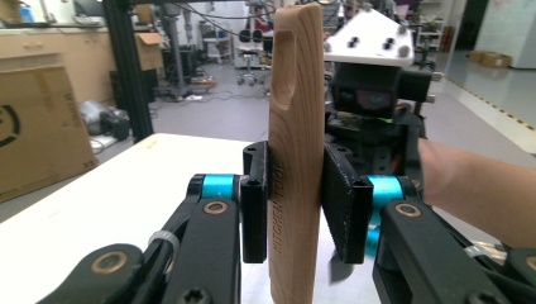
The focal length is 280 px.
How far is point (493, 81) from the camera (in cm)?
385.1
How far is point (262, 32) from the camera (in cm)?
443.0
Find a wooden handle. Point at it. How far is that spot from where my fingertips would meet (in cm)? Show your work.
Where the fingertips would meet: at (291, 170), depth ≈ 11.4 cm
Wooden handle: at (296, 104), depth ≈ 8.6 cm
Forward = object depth - fingertip depth = 8.6 - 11.4 = -2.8 cm
Right of the fingertips ≈ -0.1 cm
Down from the fingertips ≈ -2.2 cm
Straight-line distance = √(forward² + right² + down²) = √((-2.8)² + (-0.1)² + (-2.2)²) = 3.6 cm
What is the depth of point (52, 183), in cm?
164.2
